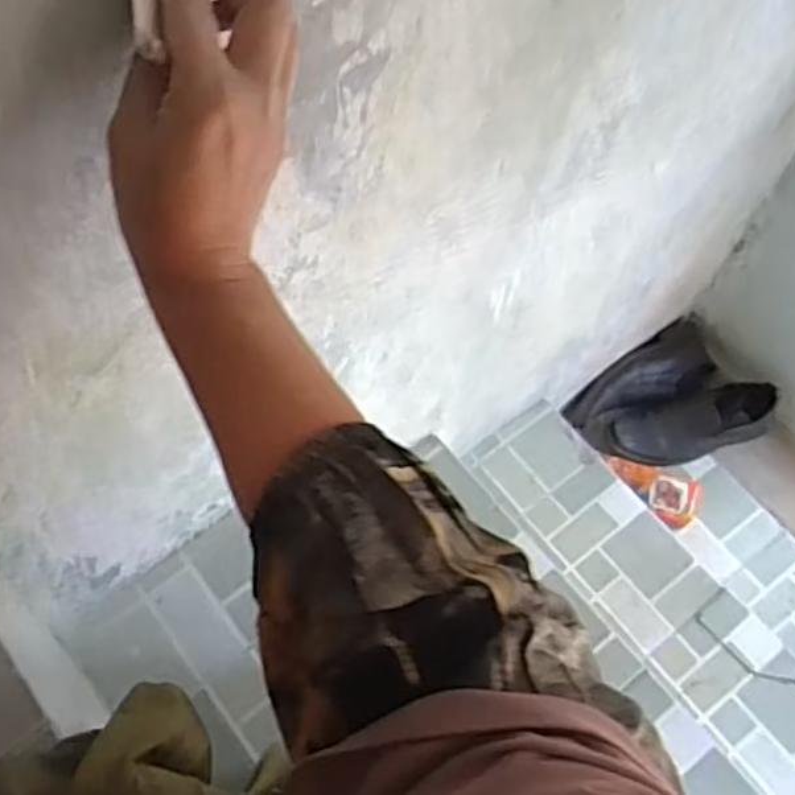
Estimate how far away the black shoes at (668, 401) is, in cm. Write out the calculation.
Endpoints: (571, 426), (695, 322)
True span ≈ 27.3 cm
Span in pixels = √((695 - 571)² + (426 - 322)²) = 162 px
Focal length ≈ 880 px
Depth = focal length · true span / span in pixels = 880 · 27.3 / 162 = 148.3 cm
